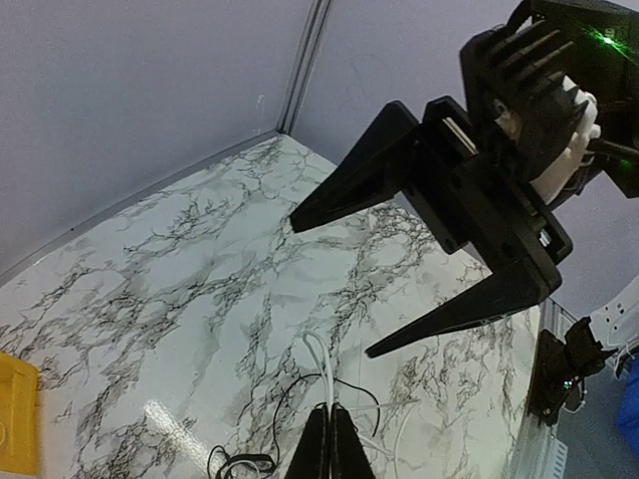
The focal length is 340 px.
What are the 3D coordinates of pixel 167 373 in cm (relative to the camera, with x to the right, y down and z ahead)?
(-17.6, 15.3, 34.3)

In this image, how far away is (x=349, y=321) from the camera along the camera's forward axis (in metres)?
0.465

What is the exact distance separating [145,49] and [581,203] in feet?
2.555

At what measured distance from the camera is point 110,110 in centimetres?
39.0

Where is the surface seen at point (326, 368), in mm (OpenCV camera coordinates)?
(8, 161, 404)

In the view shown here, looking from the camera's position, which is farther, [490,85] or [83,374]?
[83,374]

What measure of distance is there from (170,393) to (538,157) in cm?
38.9

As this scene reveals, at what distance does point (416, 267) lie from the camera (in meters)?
0.580

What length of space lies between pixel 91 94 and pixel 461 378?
2.133 feet

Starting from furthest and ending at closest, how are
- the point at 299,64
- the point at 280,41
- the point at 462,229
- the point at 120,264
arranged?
the point at 299,64, the point at 280,41, the point at 120,264, the point at 462,229

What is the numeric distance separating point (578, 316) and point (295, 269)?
2.168ft

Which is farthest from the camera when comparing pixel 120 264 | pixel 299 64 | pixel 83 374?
pixel 299 64

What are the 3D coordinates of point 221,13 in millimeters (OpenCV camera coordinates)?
(-155, -356, 439)

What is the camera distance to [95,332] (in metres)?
0.344

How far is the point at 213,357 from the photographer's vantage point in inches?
14.75

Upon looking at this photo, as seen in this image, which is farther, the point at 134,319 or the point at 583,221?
the point at 583,221

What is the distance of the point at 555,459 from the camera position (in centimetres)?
37.0

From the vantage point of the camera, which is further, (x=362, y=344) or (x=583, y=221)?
(x=583, y=221)

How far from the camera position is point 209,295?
43.1 cm

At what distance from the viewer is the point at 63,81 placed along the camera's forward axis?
11.83 inches

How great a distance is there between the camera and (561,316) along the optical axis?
2.003 feet

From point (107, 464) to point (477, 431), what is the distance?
1.525 ft

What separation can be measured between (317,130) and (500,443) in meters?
0.738
